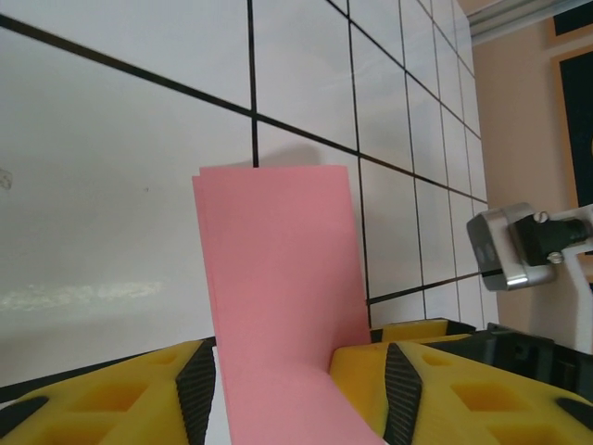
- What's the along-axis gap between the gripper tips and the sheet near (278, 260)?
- roughly 0.078 m
